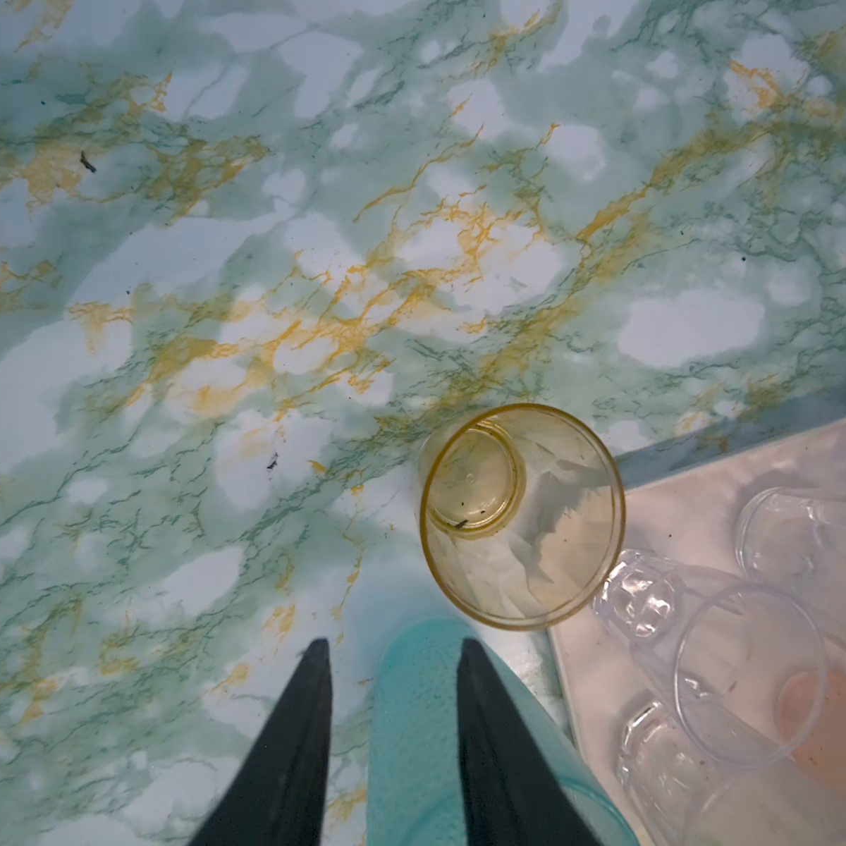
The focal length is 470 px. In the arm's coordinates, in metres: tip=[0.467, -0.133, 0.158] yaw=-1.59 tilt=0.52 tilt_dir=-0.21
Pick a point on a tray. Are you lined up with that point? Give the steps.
Tray: at (684, 509)
Where the gripper would land: (355, 516)
Offset right in the image ≈ 0.172 m
Offset up in the image ≈ -0.001 m
Image right, in the arm's axes = (cos(yaw), sin(yaw)) = (cos(-1.59), sin(-1.59)) = (-0.019, -1.000)
Image up, in the arm's axes = (-sin(yaw), cos(yaw)) = (1.000, -0.019)
Move = offset right × image right + offset up × image up = 0.172 × (-0.019, -1.000) + (-0.001) × (1.000, -0.019) = (-0.004, -0.172) m
New position = tip + move = (0.467, -0.133) + (-0.004, -0.172) = (0.463, -0.305) m
Distance to move = √((-0.004)² + (-0.172)²) = 0.172 m
Lined up (within 0.02 m)? 0.172 ≥ 0.02, so no
